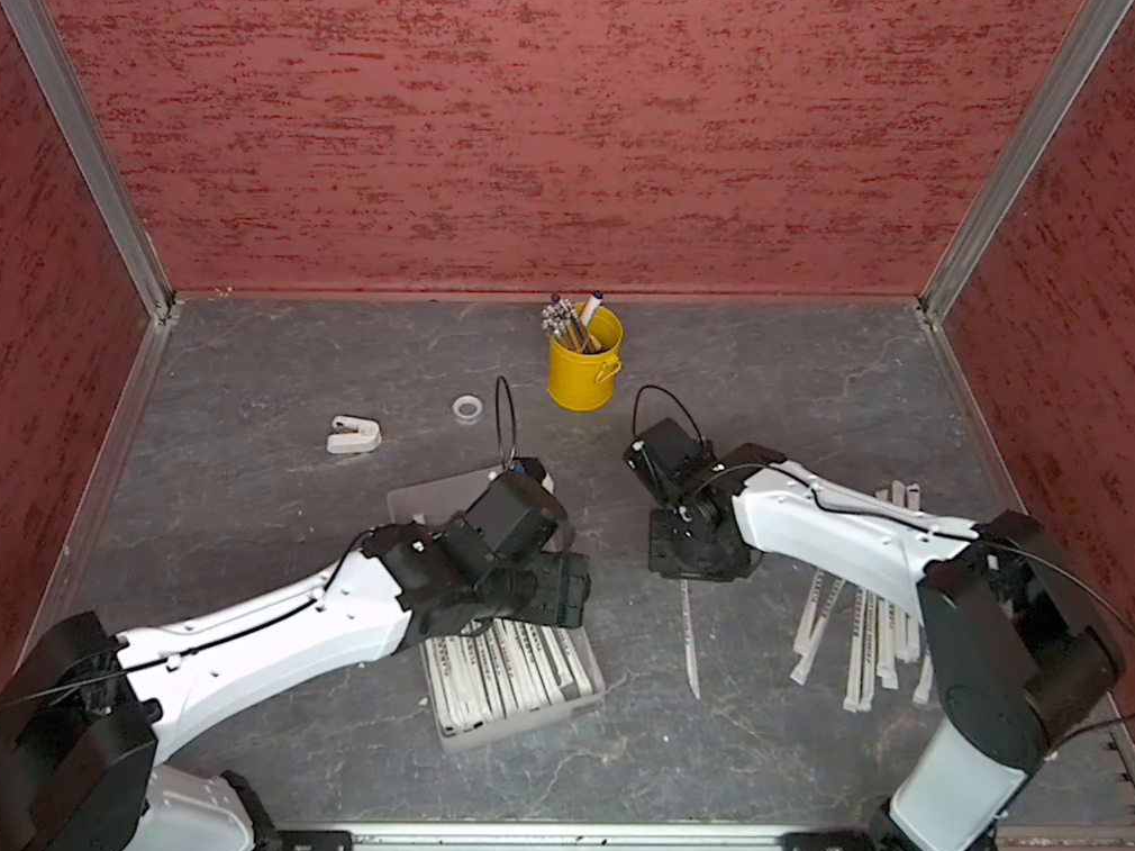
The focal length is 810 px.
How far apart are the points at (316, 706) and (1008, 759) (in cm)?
63.6
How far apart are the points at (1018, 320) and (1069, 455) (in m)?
0.203
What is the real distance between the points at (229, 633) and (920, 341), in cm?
106.9
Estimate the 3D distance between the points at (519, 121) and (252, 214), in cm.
40.9
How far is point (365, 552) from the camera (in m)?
0.576
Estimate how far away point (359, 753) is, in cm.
82.9
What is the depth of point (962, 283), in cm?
121.2
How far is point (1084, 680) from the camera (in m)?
0.485
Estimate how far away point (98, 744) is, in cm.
41.1
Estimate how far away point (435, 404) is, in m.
1.108
